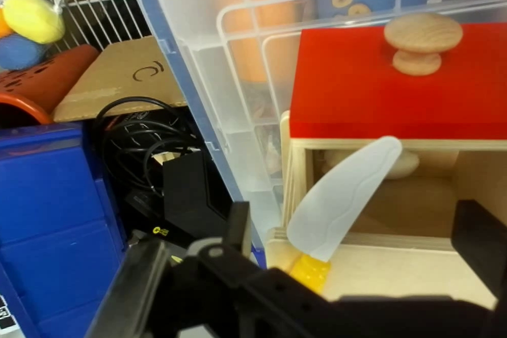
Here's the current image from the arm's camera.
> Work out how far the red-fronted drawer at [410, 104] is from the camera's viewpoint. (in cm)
Looks like 15.6 centimetres.
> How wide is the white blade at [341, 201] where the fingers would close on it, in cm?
Maybe 2.2 centimetres.
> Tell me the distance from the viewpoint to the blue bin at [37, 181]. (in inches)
I'd say 16.3 inches.
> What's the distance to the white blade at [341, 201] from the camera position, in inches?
6.2 inches from the camera.
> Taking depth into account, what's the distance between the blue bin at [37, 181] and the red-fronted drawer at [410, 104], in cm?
It comes to 41.9 centimetres.
